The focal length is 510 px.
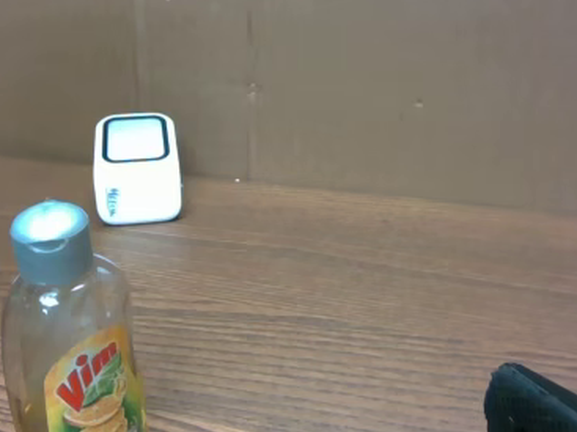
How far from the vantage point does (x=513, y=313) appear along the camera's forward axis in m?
0.435

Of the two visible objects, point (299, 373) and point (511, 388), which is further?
point (299, 373)

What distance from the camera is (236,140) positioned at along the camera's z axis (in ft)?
2.092

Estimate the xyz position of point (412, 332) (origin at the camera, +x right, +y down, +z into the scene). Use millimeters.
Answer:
(95, 90, 407)

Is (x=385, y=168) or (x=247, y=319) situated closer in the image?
(x=247, y=319)

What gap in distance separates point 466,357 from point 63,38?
22.79 inches

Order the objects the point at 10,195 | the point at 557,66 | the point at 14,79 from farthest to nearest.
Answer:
1. the point at 14,79
2. the point at 10,195
3. the point at 557,66

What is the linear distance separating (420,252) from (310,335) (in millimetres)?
173

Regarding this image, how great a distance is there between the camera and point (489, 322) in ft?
1.386

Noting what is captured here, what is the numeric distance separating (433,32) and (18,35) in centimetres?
51.3

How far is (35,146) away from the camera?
0.701 metres

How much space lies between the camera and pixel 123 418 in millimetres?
246

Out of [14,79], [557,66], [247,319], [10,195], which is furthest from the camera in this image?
[14,79]

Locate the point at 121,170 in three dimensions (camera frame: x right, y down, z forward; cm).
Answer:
(-17.4, -4.8, 51.8)

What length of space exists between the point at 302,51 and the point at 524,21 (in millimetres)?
224

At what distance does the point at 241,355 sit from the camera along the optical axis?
0.372 metres

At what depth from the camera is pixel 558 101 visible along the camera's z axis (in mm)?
548

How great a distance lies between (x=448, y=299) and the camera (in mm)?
448

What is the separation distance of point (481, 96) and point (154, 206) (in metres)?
0.368

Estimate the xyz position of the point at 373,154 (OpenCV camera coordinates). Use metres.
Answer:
(0.099, -0.073, 0.612)

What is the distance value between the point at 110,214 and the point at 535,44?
1.531 feet

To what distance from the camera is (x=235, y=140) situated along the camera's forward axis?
0.638m

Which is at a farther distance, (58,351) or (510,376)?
(58,351)
